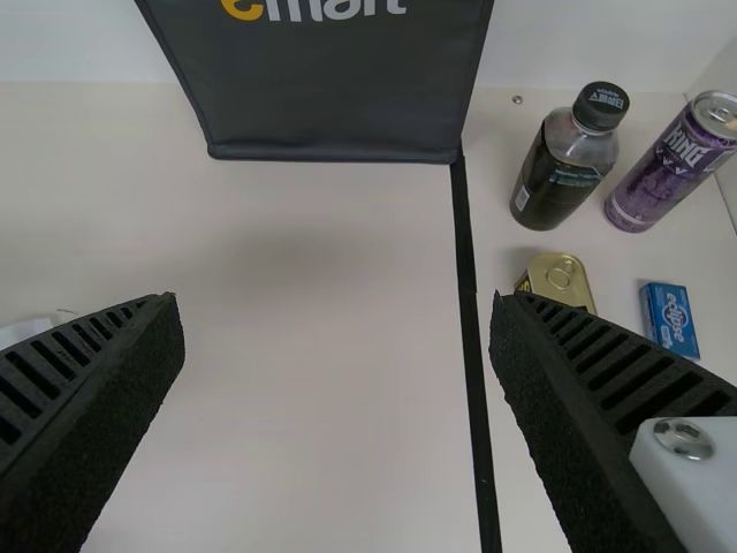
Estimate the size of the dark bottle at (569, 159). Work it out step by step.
Actual size ~ 15.9 cm
Edges: (537, 229), (606, 83)
Apparent size = sqrt((606 - 537)**2 + (229 - 83)**2) = 161 px
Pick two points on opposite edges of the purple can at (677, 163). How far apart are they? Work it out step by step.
Actual size ~ 5.5 cm
Edges: (656, 142), (698, 184)
Apparent size = sqrt((698 - 656)**2 + (184 - 142)**2) = 59 px
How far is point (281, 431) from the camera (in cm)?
41.3
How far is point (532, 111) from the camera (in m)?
0.581
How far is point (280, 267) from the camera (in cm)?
48.2
